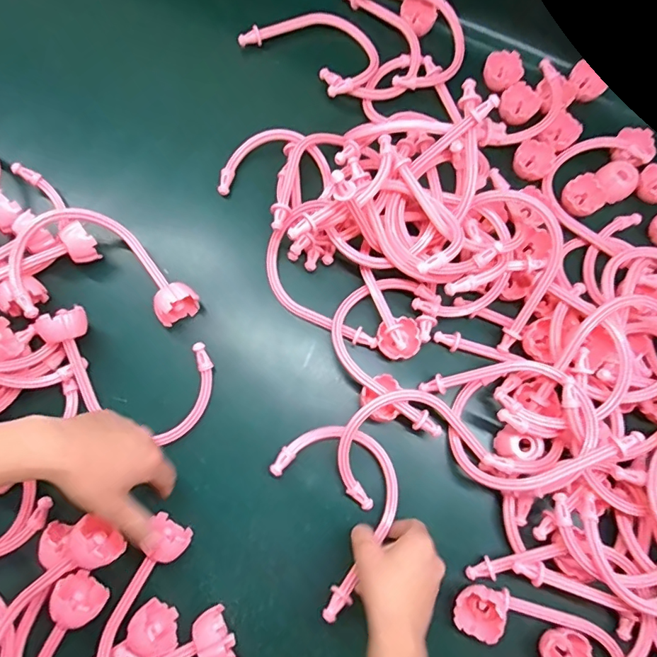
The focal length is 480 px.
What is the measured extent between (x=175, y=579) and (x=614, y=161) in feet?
2.372

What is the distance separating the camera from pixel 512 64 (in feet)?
2.125

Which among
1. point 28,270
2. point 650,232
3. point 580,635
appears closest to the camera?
point 580,635

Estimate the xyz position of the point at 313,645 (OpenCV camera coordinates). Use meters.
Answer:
(-0.015, 0.330, 0.503)

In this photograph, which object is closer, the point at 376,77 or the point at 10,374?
the point at 10,374

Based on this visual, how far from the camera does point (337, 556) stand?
52.6 centimetres

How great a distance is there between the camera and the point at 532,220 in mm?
605

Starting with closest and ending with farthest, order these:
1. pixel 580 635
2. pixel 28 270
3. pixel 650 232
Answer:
1. pixel 580 635
2. pixel 28 270
3. pixel 650 232

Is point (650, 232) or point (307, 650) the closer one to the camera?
point (307, 650)

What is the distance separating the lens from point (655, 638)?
484 millimetres

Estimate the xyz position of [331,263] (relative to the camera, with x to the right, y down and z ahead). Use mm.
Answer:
(4, -80, 588)

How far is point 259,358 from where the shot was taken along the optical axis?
22.75 inches

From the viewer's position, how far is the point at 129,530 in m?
0.420

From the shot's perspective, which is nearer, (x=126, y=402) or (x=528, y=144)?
(x=126, y=402)

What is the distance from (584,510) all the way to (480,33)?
0.612 meters

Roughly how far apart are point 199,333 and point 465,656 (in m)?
0.448

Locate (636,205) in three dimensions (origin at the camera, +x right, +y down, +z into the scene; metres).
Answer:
(0.400, -0.160, 0.628)

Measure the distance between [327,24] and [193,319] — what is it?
0.441 meters

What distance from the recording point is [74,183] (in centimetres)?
62.1

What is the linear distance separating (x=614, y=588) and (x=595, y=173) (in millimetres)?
477

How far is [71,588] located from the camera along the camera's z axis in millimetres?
479

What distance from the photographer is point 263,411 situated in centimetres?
56.2

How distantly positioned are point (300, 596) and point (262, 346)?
0.908ft
